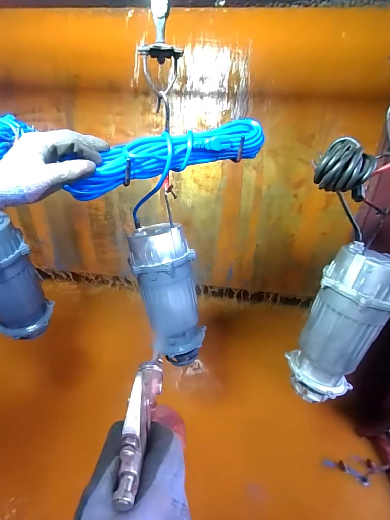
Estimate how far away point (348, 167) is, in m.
0.354
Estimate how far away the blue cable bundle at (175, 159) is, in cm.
46.0
